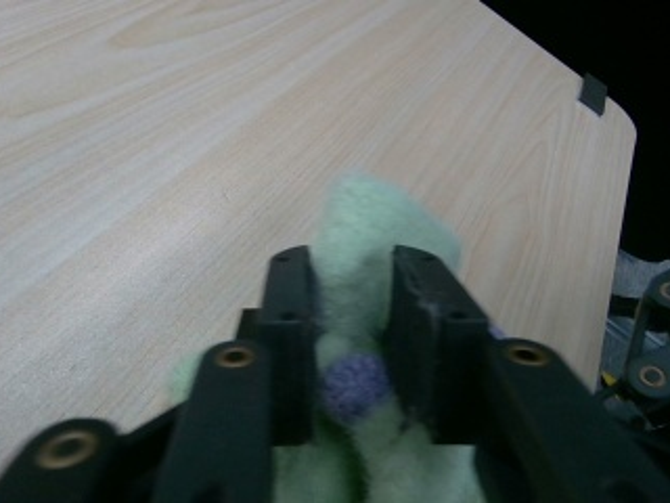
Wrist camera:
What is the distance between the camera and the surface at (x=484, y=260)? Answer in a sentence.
From where the picture was taken, the surface at (x=484, y=260) is about 214 mm away.

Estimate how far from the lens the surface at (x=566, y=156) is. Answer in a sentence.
Measured from the camera, the surface at (x=566, y=156) is 292 mm away.

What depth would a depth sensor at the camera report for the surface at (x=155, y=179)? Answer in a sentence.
The z-distance from the camera to the surface at (x=155, y=179) is 165 mm.

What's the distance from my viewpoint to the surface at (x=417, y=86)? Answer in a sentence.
The z-distance from the camera to the surface at (x=417, y=86) is 265 mm.

